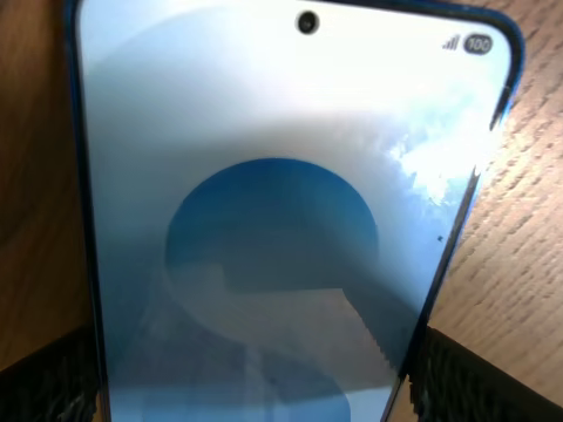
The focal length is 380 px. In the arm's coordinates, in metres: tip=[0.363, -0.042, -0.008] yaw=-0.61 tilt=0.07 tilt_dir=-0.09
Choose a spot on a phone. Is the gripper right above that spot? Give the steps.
Phone: at (287, 121)
Where the gripper would land: (256, 343)
Gap right in the picture ≈ 0.006 m
Gap up in the picture ≈ 0.056 m
Picture right, in the arm's axes = (cos(yaw), sin(yaw)) = (cos(-0.61), sin(-0.61)) = (0.820, -0.573)
Picture up, in the arm's axes = (-sin(yaw), cos(yaw)) = (0.573, 0.820)
Move = gap right × picture right + gap up × picture up = 0.006 × (0.820, -0.573) + 0.056 × (0.573, 0.820) = (0.037, 0.042) m
New position = tip + move = (0.363, -0.042) + (0.037, 0.042) = (0.400, 0.000) m
Length of the move = √(0.037² + 0.042²) = 0.056 m
Lined up (within 0.02 m)? 0.056 ≥ 0.02, so no
